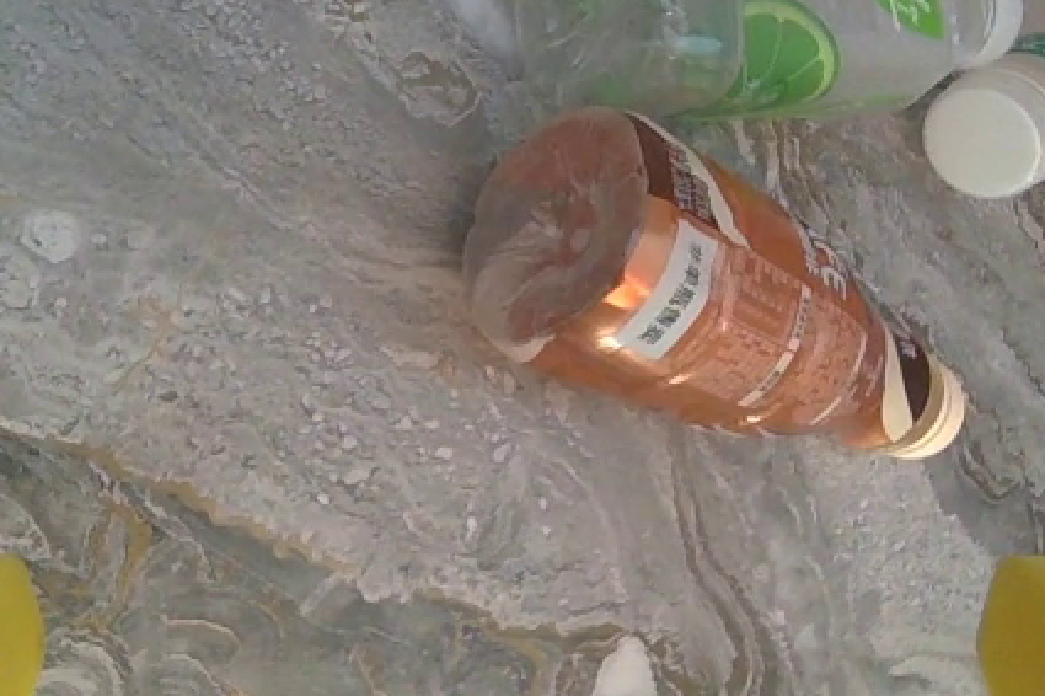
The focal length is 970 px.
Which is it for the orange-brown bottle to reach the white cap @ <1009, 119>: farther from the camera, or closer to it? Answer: farther
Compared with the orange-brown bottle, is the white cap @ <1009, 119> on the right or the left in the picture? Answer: right
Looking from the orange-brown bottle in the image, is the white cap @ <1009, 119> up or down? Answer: up
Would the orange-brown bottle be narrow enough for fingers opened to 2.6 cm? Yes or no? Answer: no
